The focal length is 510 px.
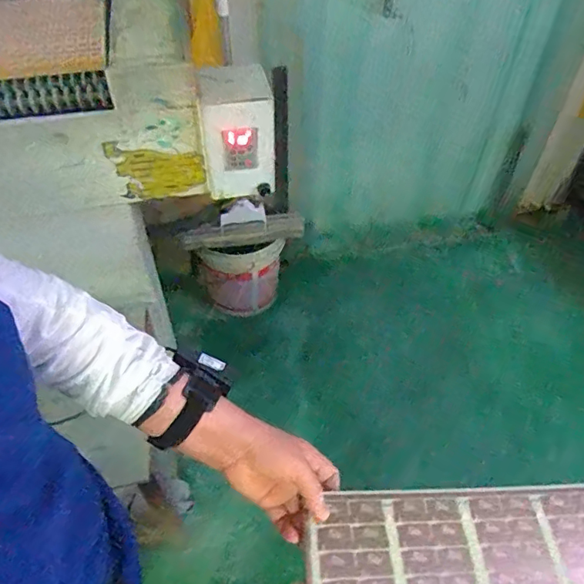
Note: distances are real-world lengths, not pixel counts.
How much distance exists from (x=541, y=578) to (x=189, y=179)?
0.829 m

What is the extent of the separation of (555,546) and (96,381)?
49.0cm

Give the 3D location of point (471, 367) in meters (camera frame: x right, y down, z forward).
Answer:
(0.589, 0.249, 1.661)

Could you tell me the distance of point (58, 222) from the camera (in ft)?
3.554

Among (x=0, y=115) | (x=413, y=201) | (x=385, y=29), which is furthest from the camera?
(x=413, y=201)

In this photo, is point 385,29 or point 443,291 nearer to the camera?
point 385,29

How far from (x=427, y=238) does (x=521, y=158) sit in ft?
1.159

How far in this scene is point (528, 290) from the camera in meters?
1.552

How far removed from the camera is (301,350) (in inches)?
70.14

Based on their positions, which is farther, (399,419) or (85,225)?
(399,419)

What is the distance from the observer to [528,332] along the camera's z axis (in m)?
1.608

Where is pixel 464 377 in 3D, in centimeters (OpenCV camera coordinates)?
(56.7, 28.1, 165.6)

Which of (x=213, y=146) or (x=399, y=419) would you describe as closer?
(x=213, y=146)

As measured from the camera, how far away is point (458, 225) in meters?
1.594

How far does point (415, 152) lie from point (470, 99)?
0.207m

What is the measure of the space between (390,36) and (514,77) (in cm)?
34.3

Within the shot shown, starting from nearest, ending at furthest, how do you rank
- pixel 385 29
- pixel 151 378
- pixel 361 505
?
pixel 151 378 < pixel 361 505 < pixel 385 29

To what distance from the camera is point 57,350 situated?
1.409 feet

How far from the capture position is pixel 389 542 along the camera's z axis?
509 millimetres

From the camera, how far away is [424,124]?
1.501m

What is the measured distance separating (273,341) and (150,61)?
110.7 centimetres

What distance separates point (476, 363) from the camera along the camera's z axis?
1648 mm

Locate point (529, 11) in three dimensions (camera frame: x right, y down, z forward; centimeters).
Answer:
(54.0, -63.8, 114.8)
